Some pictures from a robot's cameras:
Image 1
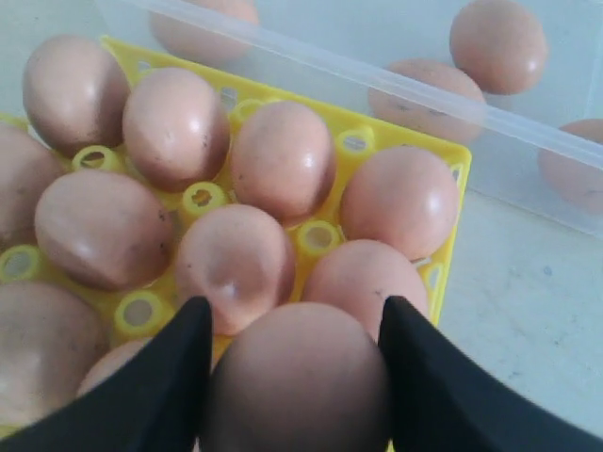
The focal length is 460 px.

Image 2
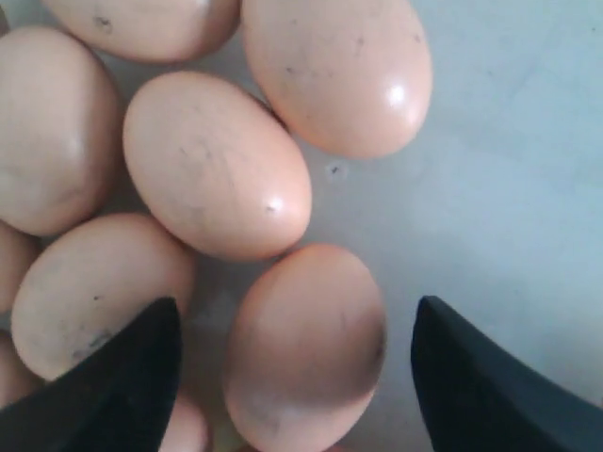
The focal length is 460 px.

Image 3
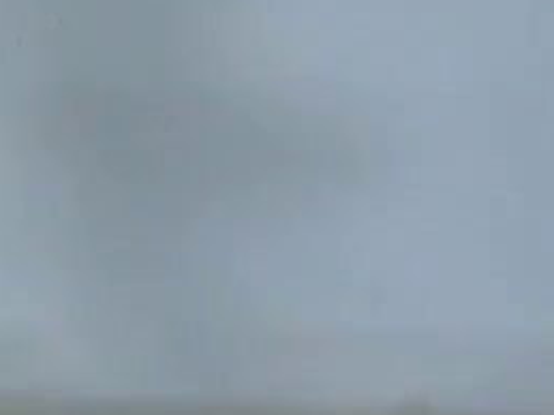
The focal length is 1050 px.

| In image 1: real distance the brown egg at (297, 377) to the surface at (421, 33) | 26 centimetres. |
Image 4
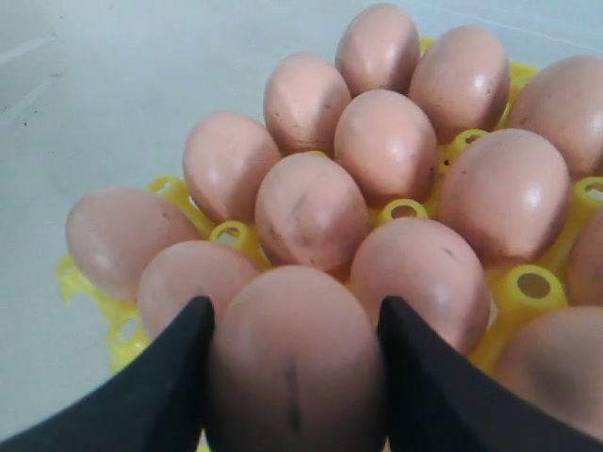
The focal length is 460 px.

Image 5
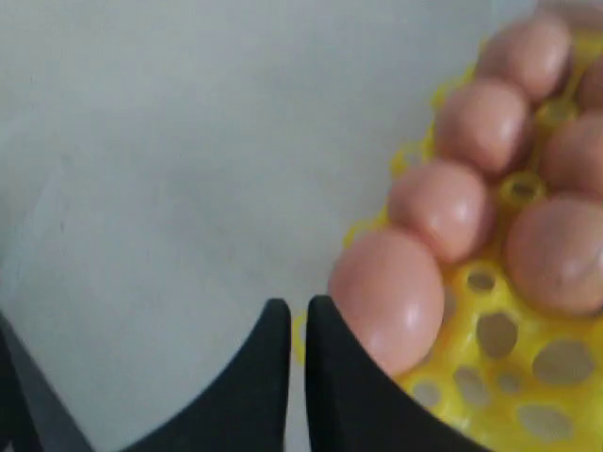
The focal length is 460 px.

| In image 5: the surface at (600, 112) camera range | 20 centimetres. |
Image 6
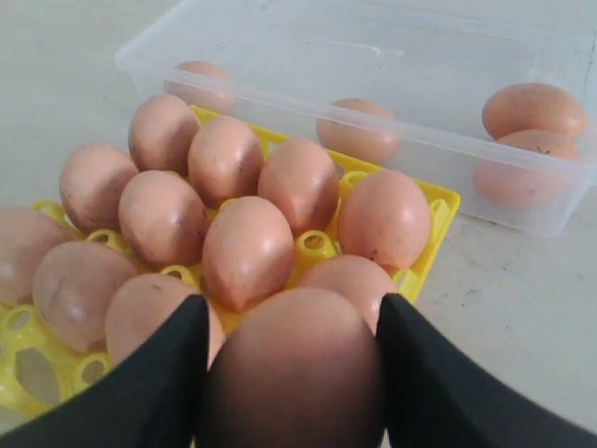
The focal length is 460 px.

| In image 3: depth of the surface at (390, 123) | 48 centimetres. |
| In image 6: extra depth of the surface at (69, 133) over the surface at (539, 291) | 12 centimetres. |
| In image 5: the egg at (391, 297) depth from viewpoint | 16 centimetres. |
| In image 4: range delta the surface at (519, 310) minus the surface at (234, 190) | -4 centimetres. |
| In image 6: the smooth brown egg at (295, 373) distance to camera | 9 centimetres. |
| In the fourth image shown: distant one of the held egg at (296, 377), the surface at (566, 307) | The surface at (566, 307). |
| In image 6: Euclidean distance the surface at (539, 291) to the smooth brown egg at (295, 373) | 21 centimetres. |
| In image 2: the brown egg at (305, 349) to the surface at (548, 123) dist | 10 centimetres. |
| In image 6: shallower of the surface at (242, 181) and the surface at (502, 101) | The surface at (242, 181). |
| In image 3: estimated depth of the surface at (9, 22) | 52 centimetres. |
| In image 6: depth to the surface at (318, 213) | 22 centimetres. |
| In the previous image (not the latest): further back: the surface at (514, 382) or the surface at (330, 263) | The surface at (330, 263). |
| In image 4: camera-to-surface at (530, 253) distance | 15 centimetres. |
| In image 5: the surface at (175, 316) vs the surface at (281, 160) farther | The surface at (281, 160). |
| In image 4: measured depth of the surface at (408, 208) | 17 centimetres. |
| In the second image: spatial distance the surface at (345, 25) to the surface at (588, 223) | 10 centimetres. |
